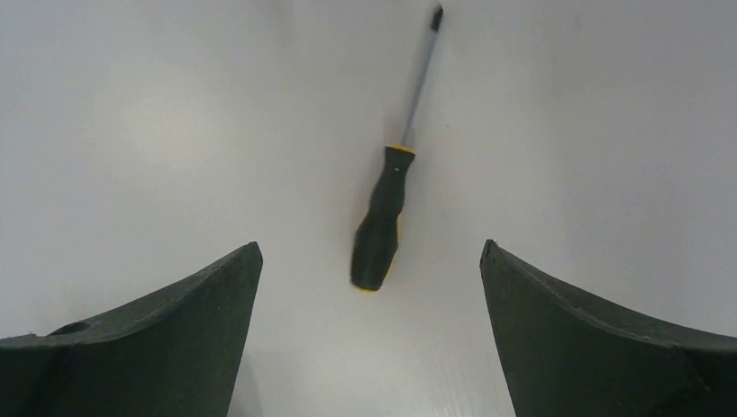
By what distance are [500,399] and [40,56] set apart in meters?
0.357

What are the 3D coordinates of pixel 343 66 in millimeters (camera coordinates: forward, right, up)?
(216, -14, 79)

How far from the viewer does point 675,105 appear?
0.197 meters

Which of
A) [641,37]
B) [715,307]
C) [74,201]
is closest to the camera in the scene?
[641,37]

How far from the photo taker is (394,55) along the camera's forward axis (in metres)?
0.211

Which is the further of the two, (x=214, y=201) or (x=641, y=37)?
(x=214, y=201)

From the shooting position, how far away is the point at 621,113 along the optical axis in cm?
20.1

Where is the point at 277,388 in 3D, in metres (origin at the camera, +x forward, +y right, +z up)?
(0.268, -0.063, -0.124)

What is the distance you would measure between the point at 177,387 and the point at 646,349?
0.093 meters

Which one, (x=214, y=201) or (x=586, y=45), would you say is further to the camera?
(x=214, y=201)

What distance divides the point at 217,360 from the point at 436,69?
6.84 inches

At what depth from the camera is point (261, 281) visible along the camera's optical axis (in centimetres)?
25.1

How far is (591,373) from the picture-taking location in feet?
0.230

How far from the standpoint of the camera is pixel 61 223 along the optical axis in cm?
26.3

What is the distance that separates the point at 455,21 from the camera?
0.667 feet

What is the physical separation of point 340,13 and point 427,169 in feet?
0.320

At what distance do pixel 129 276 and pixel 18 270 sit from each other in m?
0.086

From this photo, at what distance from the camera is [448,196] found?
223mm

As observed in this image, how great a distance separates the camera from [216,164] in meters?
0.238

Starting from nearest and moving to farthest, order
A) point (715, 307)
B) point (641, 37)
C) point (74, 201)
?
point (641, 37), point (715, 307), point (74, 201)

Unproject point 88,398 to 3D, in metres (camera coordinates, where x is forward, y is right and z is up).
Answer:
(0.063, -0.045, -0.031)

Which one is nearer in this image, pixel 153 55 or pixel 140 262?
pixel 153 55

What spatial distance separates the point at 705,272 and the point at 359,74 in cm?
22.3
